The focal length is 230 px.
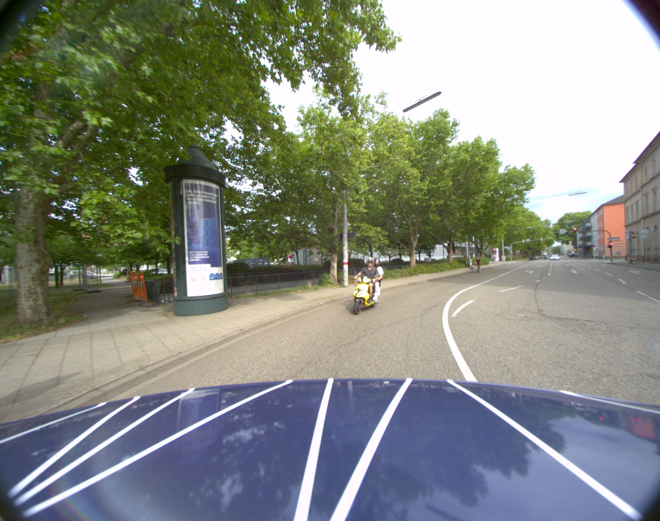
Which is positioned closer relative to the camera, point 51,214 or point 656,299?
point 51,214

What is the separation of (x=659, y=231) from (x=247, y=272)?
4386 centimetres

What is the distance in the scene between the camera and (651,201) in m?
27.7

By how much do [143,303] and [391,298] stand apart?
1021cm

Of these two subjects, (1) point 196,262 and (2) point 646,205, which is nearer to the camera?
(1) point 196,262

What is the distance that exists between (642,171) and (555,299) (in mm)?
40345

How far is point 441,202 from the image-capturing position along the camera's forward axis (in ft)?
59.6

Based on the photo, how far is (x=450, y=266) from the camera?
1158 inches

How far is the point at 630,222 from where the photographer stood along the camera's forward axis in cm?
3572

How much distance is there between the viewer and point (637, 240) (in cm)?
3334

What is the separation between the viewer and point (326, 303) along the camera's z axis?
9.02 meters

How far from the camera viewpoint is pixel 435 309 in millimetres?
7970

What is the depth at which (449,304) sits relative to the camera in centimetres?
870

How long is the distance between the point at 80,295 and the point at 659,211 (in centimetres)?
5425

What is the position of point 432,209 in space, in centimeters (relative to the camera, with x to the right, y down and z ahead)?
(857, -451, 1952)

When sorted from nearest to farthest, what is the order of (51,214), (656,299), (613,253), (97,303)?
(51,214) → (656,299) → (97,303) → (613,253)

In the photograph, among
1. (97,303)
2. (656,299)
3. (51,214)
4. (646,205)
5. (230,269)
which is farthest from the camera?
(646,205)

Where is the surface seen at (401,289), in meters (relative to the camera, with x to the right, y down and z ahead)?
(4.24, 1.58, 14.00)

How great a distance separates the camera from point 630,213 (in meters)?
36.7

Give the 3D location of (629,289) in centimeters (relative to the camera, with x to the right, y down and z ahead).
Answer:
(1341, 119, 1044)

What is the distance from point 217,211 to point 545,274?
24.4m

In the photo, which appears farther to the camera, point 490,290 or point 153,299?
point 490,290

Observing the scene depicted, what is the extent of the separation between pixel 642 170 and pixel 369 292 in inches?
1858
